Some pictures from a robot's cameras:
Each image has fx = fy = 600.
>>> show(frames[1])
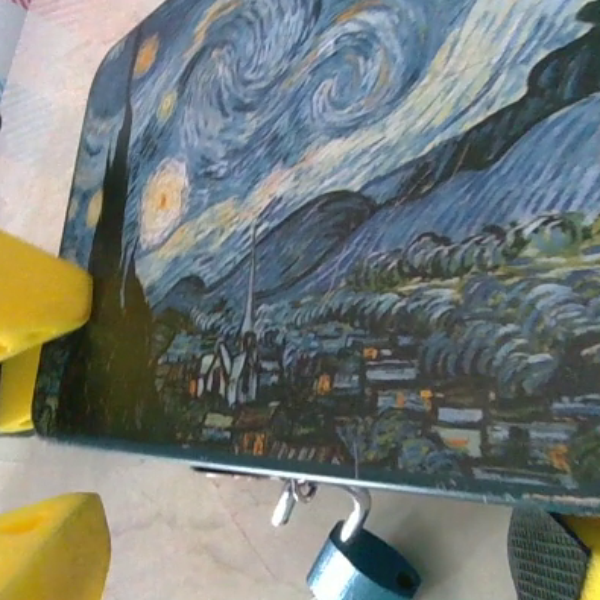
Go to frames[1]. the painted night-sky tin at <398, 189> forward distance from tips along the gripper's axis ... 2 cm.
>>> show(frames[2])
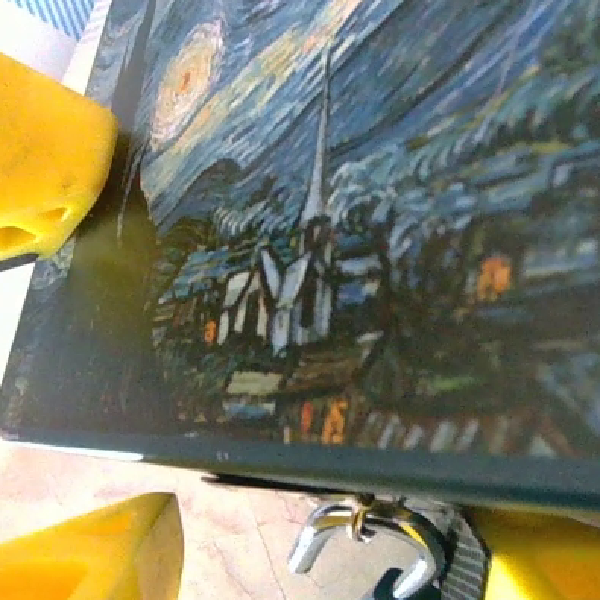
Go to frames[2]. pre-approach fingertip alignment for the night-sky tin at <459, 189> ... Right 1 cm, up 6 cm.
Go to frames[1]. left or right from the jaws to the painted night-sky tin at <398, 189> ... Right.
